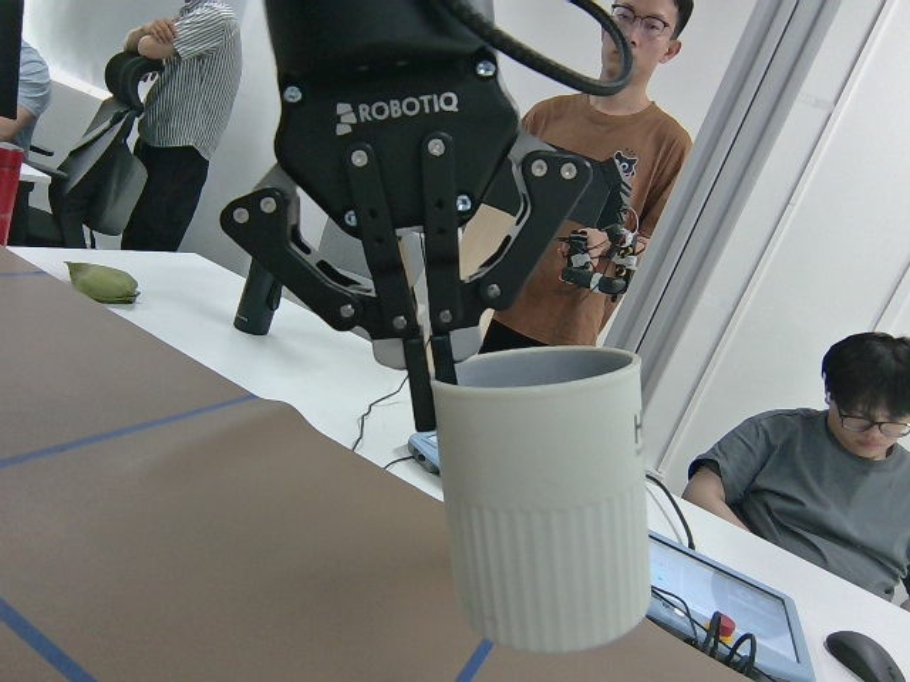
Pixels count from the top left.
sensor-to-cup located at 538,425 distance	207 millimeters
breadth of the cup located at 538,425	69 millimeters
the cup located at 538,425 tip-to-tip length	116 millimeters
